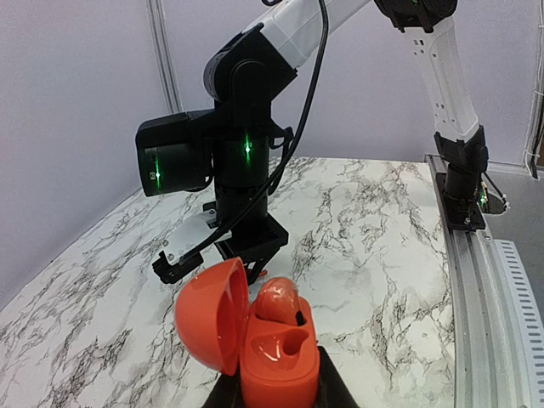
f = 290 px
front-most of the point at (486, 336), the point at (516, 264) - The point at (486, 336).
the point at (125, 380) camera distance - 25.7 cm.
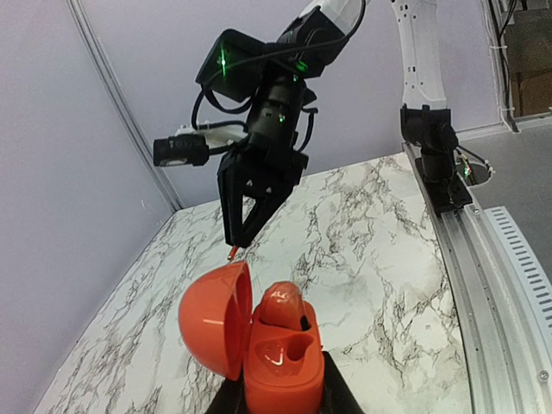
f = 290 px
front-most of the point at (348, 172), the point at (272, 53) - The point at (272, 53).
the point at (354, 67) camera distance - 60.6 cm.
